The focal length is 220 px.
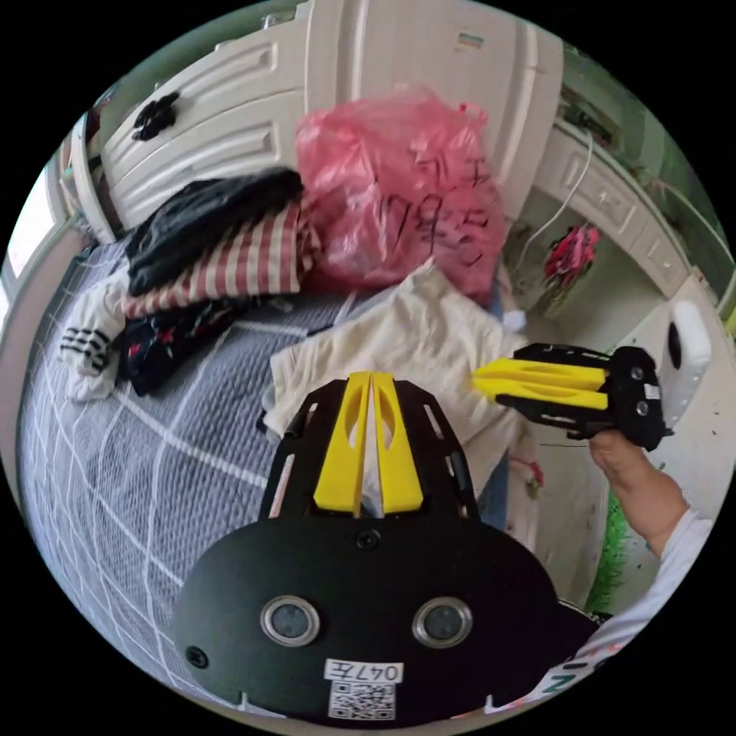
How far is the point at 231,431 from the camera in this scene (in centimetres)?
21.3

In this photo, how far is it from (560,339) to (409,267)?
133.5 cm

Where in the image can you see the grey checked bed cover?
(116, 460)

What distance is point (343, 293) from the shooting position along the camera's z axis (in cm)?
29.0

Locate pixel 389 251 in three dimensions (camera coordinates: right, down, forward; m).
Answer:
(0.024, -0.160, 0.252)

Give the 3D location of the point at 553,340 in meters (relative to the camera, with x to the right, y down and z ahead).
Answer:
(1.093, -0.207, 1.005)

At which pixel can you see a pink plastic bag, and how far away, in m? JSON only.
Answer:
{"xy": [399, 207], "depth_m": 0.234}

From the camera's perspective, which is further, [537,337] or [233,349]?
[537,337]

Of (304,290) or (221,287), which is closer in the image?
(221,287)

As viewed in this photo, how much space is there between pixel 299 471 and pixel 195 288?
0.276 m

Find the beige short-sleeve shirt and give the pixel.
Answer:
[399,344]

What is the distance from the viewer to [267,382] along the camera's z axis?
0.742 feet

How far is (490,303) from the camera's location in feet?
1.041

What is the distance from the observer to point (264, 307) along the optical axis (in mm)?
281

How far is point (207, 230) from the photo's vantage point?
0.186m

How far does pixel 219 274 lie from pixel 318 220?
162mm

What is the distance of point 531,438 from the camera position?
24.9cm

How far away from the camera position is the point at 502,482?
0.210 m

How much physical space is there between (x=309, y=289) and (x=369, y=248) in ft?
0.338
